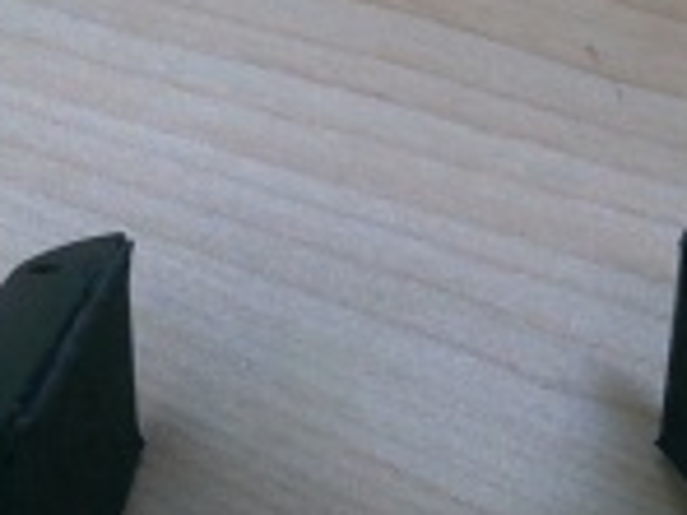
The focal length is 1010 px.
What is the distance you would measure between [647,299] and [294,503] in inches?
1.87

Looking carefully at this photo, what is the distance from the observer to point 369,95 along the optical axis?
0.434 ft

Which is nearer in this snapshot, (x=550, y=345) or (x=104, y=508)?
(x=104, y=508)

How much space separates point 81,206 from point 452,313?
0.154 feet

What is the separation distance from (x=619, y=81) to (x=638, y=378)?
0.042 meters

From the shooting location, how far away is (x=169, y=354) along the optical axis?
114mm

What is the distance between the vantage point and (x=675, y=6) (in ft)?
0.463

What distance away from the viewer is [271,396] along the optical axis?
11.1 cm

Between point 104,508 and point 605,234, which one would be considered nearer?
point 104,508

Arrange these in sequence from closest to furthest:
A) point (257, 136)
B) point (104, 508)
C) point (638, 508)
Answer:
1. point (104, 508)
2. point (638, 508)
3. point (257, 136)

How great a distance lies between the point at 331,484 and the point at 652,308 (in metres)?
0.043

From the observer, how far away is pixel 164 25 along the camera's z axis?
0.137 metres

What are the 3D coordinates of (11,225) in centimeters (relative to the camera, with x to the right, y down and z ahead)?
(-4.0, -0.4, 12.1)

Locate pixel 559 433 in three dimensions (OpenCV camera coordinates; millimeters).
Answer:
(23, 19, 111)

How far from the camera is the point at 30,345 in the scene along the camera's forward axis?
73 millimetres

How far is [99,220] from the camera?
0.122 meters

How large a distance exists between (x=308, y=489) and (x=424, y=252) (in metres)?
0.032

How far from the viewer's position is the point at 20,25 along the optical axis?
13.7cm

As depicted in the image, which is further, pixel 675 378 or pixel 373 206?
pixel 373 206

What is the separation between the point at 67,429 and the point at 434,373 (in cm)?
5.1

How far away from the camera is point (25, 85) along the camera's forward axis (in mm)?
131

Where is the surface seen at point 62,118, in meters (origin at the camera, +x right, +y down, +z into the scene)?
(-0.036, -0.018, 0.129)

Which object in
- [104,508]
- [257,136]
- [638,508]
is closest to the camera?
[104,508]
